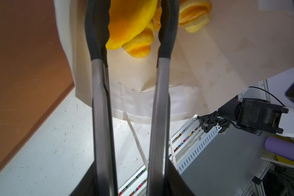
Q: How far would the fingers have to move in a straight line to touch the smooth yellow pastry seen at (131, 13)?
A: 5.9 in
